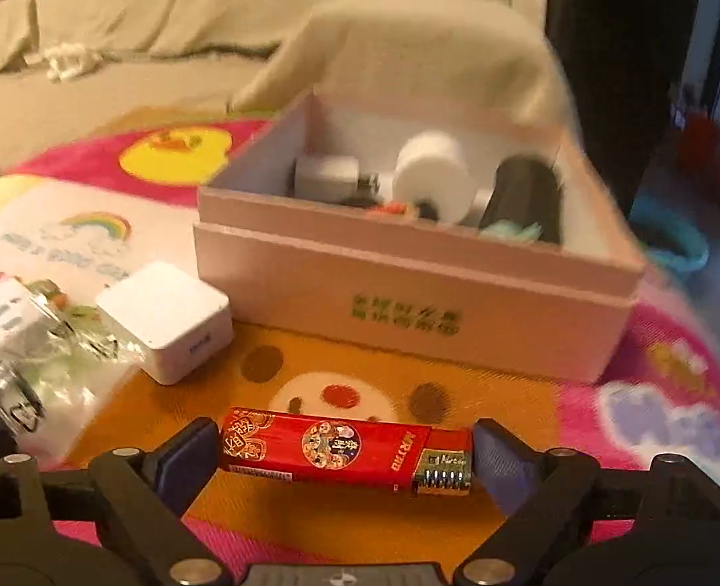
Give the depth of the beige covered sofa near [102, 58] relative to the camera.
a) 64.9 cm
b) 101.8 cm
b) 101.8 cm
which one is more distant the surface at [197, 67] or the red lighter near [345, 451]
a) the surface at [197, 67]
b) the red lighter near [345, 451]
a) the surface at [197, 67]
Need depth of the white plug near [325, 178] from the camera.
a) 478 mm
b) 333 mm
b) 333 mm
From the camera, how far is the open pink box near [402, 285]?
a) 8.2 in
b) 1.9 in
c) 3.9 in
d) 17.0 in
a) 8.2 in
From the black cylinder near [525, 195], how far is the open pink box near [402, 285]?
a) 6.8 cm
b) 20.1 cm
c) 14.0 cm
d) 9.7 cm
c) 14.0 cm
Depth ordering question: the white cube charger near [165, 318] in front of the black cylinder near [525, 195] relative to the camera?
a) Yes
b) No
a) Yes
